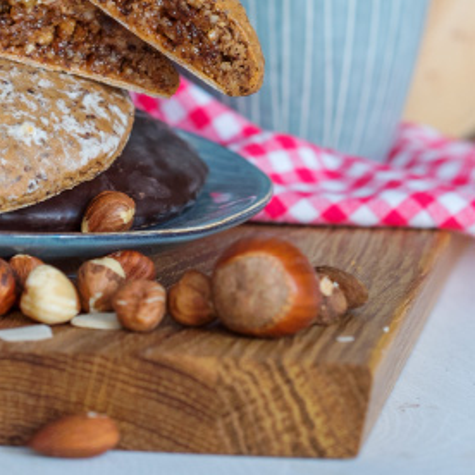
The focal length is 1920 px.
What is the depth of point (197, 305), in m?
0.395
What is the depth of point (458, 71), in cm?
63.7
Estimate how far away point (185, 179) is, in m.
0.443
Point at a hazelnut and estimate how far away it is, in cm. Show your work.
Pixel: (265, 288)
Edges: (214, 269), (317, 307)
Apparent size = sqrt((317 - 214)^2 + (307 - 269)^2) = 110 px
Actual size: about 2.2 cm
Distance from the camera = focal length * actual size / apparent size = 1920 * 2.2 / 110 = 38.4 cm
